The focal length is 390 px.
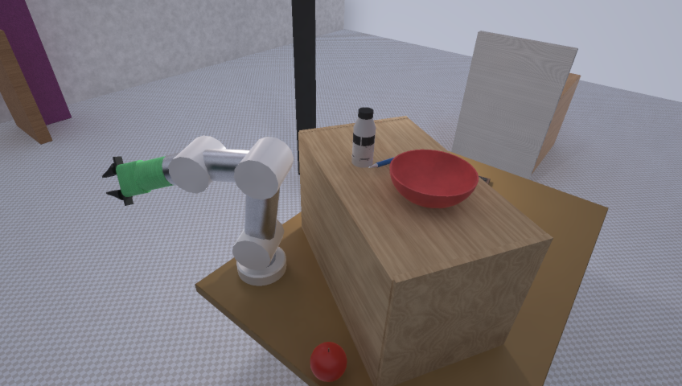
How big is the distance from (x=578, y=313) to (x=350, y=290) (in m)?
1.432

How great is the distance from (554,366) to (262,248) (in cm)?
130.5

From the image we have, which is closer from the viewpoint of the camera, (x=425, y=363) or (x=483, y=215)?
(x=483, y=215)

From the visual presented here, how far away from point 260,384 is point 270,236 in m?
0.802

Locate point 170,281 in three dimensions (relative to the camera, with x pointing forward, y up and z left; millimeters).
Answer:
(1782, -405, 782)

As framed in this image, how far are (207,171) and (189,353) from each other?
3.269 feet

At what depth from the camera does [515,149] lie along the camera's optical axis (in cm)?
242.3

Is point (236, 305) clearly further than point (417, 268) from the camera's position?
Yes

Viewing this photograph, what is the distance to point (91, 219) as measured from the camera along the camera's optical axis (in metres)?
2.114

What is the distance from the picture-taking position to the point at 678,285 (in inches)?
73.02

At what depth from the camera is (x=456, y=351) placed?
2.477 feet

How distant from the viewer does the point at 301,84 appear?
2159 millimetres

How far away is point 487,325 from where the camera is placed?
739mm

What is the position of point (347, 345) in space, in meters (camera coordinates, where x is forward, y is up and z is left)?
(0.805, -0.316, -0.013)

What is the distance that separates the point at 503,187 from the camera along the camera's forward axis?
130.3 centimetres

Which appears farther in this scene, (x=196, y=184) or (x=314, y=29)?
(x=314, y=29)

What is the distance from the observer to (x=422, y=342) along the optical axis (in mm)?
685
